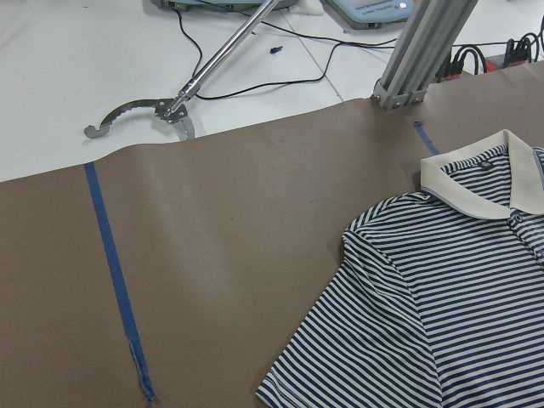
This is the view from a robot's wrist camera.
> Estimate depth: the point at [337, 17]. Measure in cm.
Estimated at 81.8 cm.
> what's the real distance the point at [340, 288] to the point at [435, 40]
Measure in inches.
Roughly 11.8 in in a straight line.
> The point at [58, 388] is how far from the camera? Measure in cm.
30.8 cm, roughly.
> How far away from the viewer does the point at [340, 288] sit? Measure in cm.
About 38.2 cm.
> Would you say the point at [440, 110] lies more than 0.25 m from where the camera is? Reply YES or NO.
YES.
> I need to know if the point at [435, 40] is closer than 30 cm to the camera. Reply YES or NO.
NO.
